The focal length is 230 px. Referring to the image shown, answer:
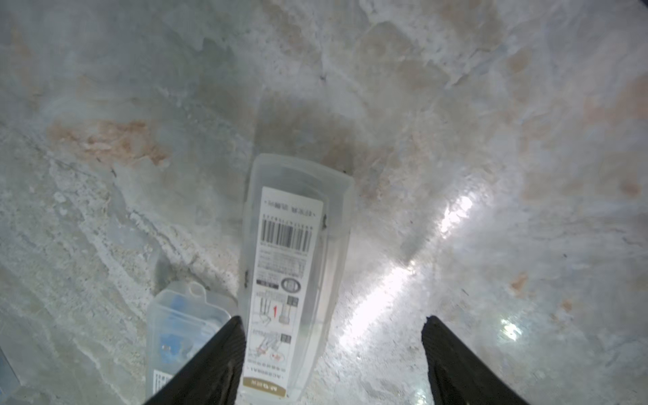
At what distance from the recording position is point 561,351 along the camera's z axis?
126 millimetres

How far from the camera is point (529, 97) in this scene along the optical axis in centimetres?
9.2

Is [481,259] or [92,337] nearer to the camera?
[481,259]

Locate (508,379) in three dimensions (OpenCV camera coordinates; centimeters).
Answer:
(10.8, 10.0, 13.5)

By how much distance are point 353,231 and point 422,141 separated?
0.166 feet

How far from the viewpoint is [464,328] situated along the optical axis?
0.419ft

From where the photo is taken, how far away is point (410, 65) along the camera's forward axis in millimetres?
92

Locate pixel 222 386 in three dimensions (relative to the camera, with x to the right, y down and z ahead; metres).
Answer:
(-0.038, 0.062, 0.081)

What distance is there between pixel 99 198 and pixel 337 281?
0.134 m

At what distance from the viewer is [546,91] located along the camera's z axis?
91mm

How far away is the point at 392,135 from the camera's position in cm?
10.0

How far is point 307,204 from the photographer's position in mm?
91

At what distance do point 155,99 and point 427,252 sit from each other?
0.482 feet

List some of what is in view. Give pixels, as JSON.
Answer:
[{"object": "clear compass case", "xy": [291, 246]}]

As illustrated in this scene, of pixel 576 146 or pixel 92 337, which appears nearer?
pixel 576 146

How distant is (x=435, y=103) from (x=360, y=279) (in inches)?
3.42

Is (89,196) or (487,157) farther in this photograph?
(89,196)

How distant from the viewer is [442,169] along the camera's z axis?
0.103 meters
